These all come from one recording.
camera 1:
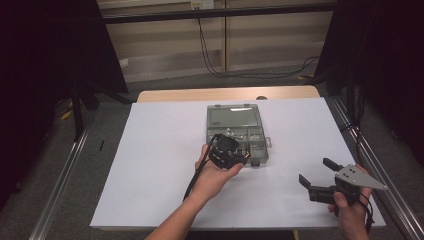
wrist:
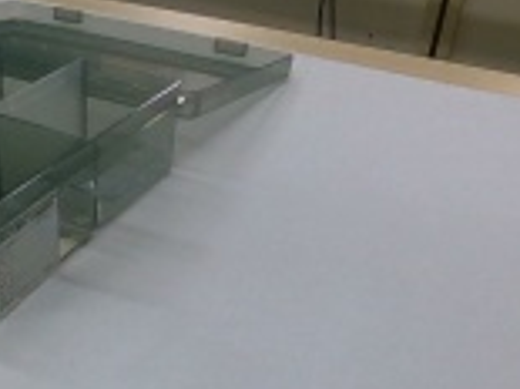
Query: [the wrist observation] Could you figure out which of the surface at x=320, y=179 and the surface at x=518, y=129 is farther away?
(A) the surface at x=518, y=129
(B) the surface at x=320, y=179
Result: A
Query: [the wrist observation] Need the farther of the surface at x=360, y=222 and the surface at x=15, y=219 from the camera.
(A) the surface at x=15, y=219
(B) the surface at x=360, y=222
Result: B
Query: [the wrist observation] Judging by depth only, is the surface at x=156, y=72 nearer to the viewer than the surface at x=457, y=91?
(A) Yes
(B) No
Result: A
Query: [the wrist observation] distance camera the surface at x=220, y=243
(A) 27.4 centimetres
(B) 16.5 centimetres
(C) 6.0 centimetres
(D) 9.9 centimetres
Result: A
